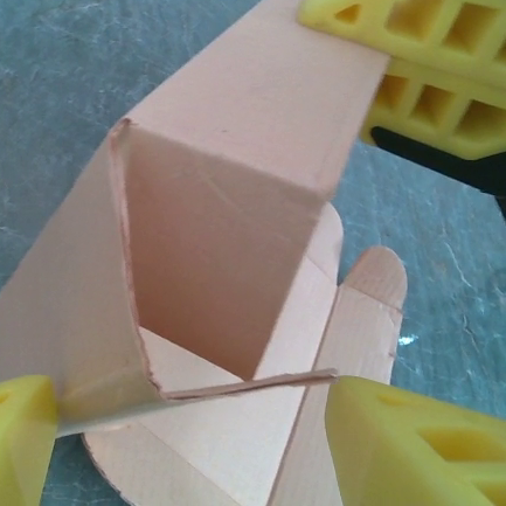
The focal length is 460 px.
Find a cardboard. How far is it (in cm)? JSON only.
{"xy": [175, 242], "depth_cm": 8.4}
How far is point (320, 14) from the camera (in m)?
0.12
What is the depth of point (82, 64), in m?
0.25
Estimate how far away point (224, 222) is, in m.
0.08
